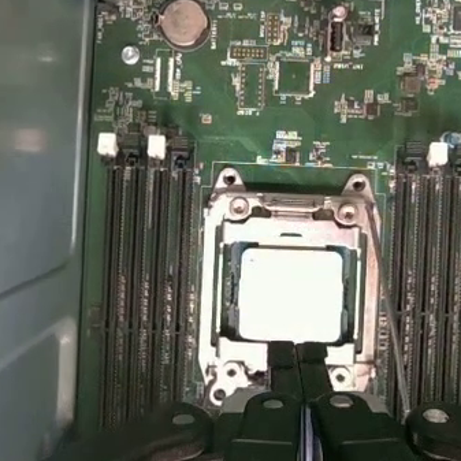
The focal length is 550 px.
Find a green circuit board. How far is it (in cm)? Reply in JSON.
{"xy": [283, 82], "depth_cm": 23.7}
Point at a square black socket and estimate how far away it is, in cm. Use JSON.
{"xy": [230, 293], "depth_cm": 23.4}
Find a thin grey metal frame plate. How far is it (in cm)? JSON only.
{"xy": [290, 212], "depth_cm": 23.1}
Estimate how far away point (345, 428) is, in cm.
10.1
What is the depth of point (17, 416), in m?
0.19
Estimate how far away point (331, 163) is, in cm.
23.6
